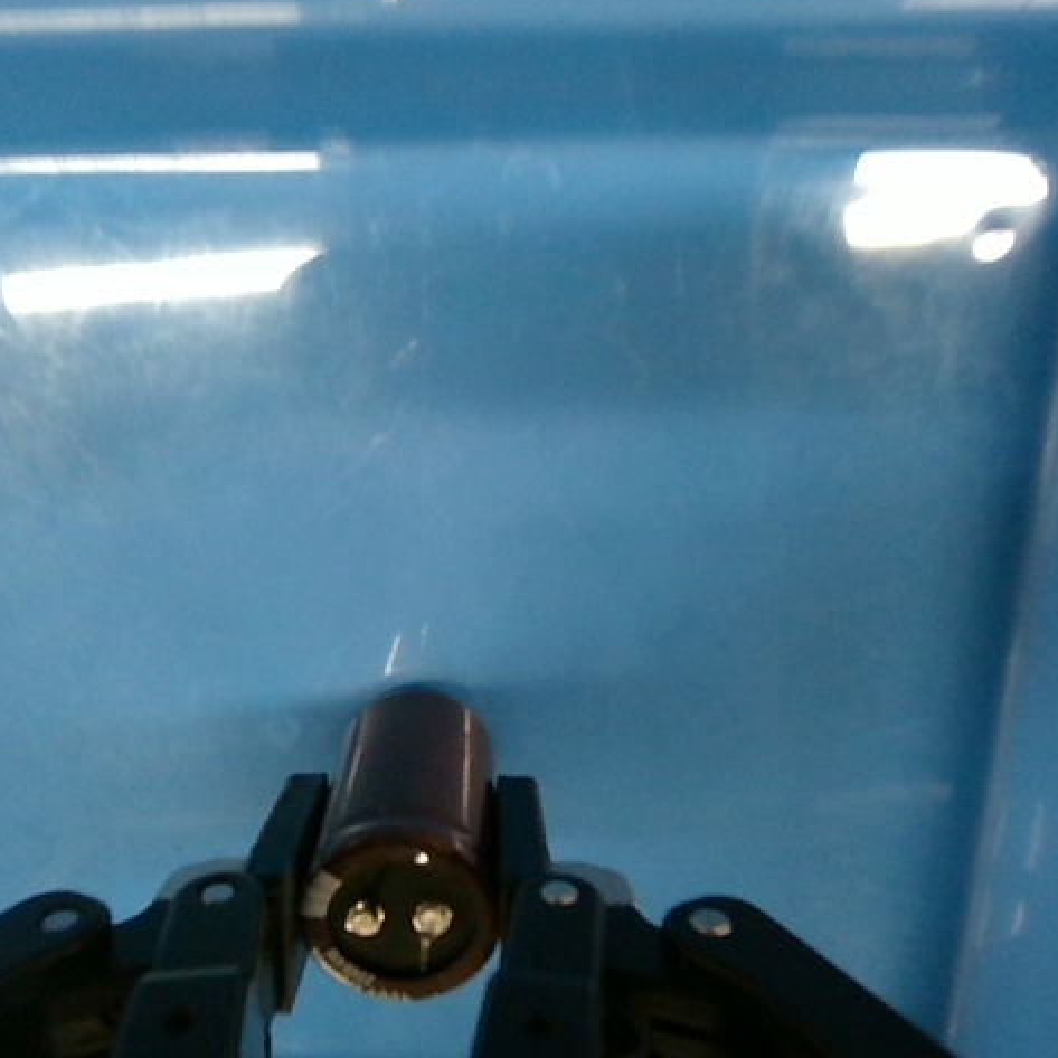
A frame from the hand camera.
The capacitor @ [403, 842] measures 3 cm across.
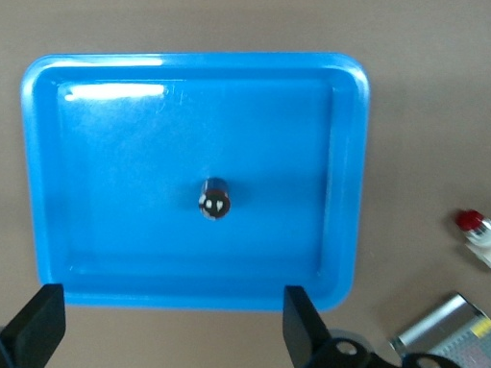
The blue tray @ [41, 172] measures 33 cm across.
